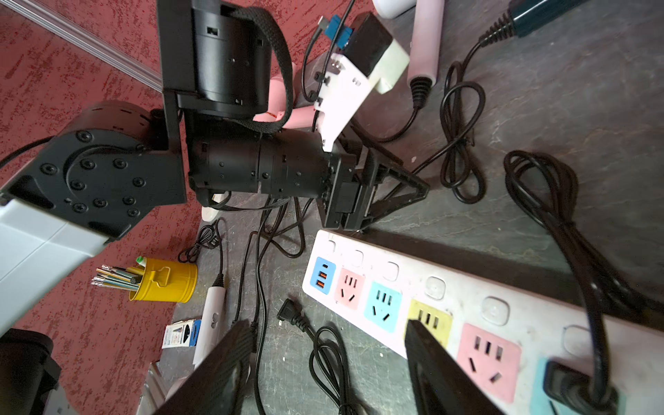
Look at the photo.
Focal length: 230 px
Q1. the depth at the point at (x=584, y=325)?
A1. 5.3 inches

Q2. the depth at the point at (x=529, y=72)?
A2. 8.6 inches

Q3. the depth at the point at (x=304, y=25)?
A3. 18.7 inches

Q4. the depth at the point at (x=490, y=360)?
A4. 6.2 inches

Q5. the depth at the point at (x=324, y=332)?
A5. 11.4 inches

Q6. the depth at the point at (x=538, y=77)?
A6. 8.4 inches

